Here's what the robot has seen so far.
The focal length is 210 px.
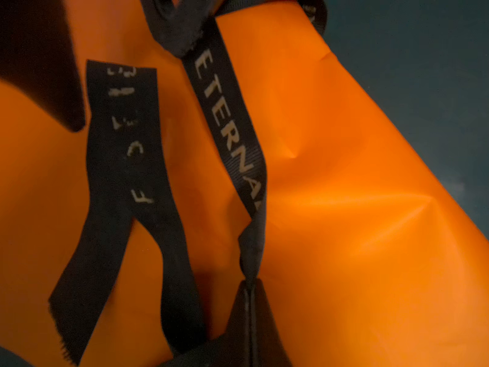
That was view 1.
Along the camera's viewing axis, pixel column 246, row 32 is 95 millimeters out.
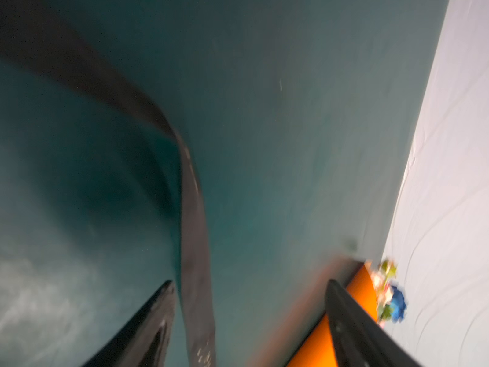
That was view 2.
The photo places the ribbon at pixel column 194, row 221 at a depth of 125 millimeters.
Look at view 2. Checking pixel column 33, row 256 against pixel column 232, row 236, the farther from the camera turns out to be pixel column 232, row 236.
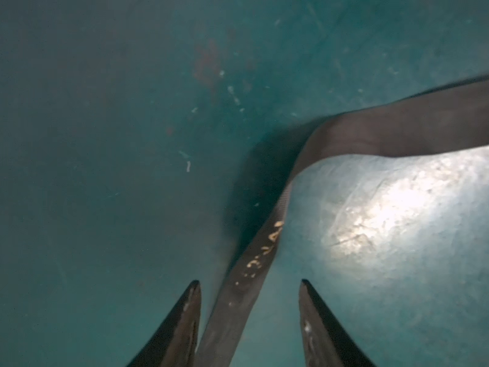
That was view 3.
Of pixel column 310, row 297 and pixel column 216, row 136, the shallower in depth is pixel column 310, row 297.
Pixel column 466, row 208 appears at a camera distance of 96 millimeters.
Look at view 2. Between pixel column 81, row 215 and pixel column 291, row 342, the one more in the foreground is pixel column 81, row 215.
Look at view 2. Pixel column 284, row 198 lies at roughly 175 millimeters from the camera.
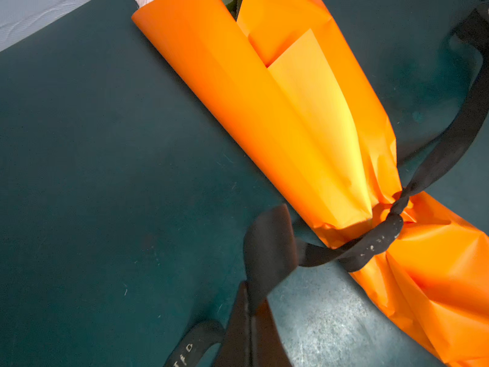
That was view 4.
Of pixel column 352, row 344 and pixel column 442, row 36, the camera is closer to pixel column 352, row 344.
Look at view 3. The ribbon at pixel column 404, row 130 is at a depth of 91 millimeters.
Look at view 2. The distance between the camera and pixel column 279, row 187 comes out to 165 millimeters.
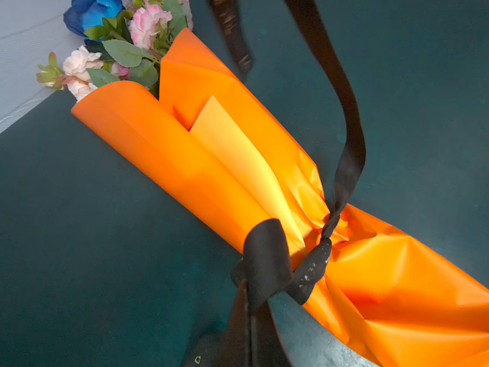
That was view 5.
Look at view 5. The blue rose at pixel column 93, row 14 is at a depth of 246 millimeters.
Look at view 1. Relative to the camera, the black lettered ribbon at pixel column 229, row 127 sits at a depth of 102 millimeters.
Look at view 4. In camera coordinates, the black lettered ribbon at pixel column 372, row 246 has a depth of 168 millimeters.
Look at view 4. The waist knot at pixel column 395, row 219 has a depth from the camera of 170 millimeters.
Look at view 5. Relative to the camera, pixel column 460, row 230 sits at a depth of 227 millimeters.
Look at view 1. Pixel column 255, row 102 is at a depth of 102 millimeters.
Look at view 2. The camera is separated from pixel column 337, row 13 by 139 millimeters.
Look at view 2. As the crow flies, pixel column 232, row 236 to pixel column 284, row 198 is 55 millimeters.
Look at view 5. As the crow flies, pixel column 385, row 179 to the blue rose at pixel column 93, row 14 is 401 millimeters.
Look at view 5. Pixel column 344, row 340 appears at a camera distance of 180 millimeters.
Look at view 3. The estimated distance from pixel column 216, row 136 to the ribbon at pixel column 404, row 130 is 88 millimeters.
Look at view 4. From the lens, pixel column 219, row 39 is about 187 millimeters away.
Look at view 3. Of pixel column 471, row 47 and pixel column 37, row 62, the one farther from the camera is pixel column 37, row 62.
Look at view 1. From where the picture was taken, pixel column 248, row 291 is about 84 millimeters away.
